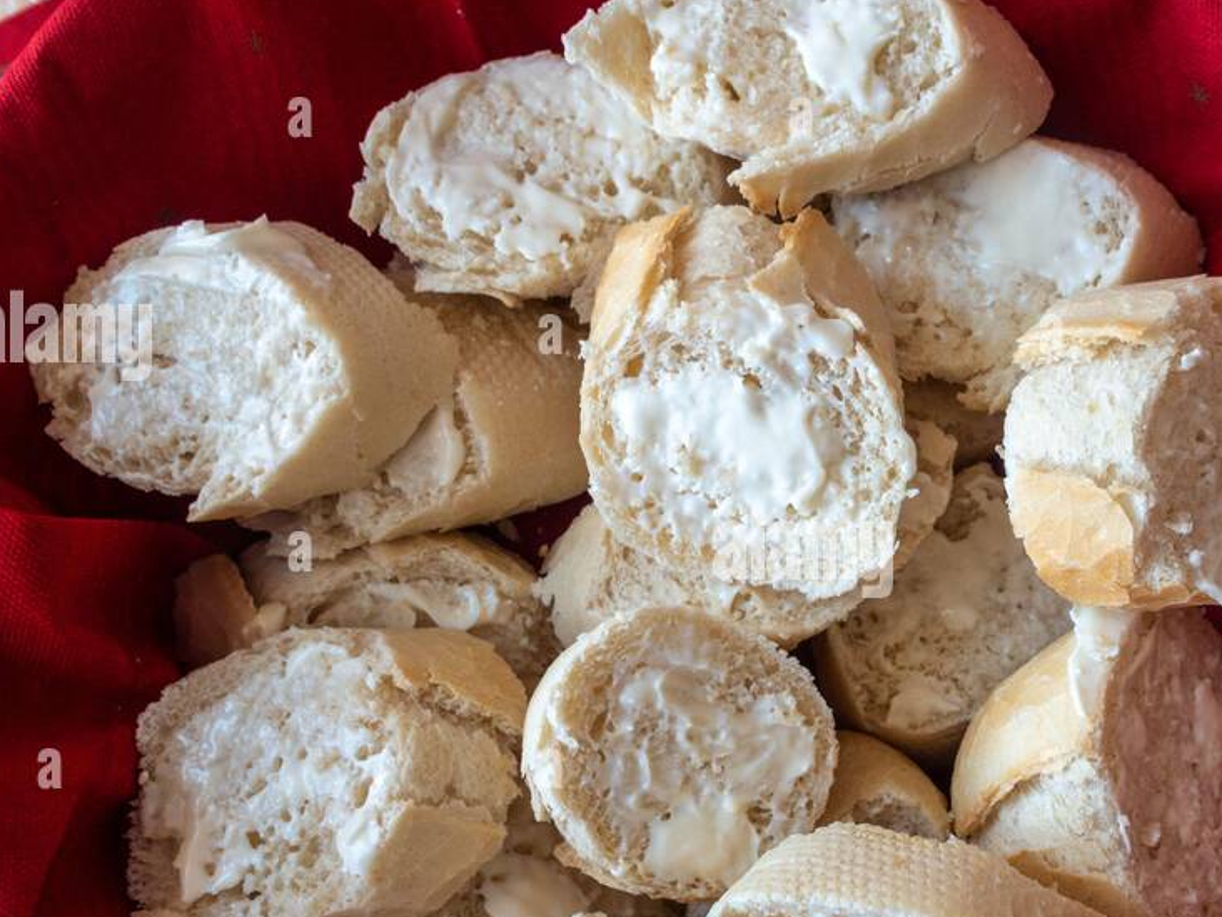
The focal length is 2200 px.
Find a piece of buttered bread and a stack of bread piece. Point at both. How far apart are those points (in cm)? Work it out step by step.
Piece of buttered bread: pixel (815, 59), depth ~ 36.8 cm
Stack of bread piece: pixel (728, 575), depth ~ 37.6 cm
Offset in the image plane ~ 8.7 cm
Depth offset = 37.6 - 36.8 = 0.8 cm
Distance = sqrt(offset in the image plane**2 + depth offset**2) = sqrt(8.7**2 + 0.8**2) = 8.7 cm
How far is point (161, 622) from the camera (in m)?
0.40
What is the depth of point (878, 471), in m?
0.37
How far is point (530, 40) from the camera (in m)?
0.40
